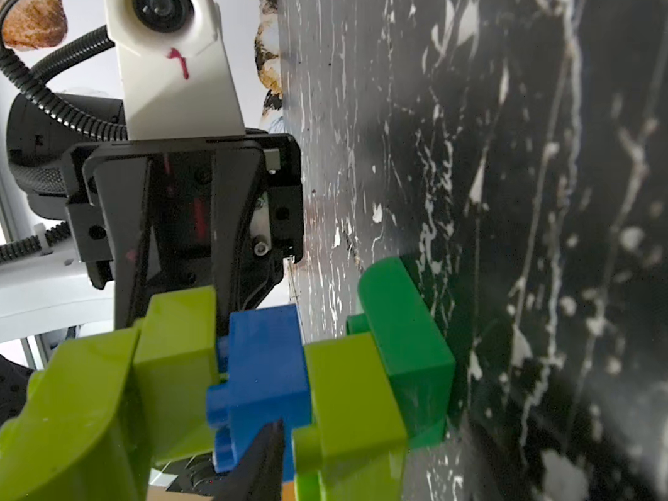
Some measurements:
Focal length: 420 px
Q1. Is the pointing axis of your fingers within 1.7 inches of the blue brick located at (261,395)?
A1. Yes.

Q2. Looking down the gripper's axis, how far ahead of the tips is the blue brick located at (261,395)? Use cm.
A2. 0.6

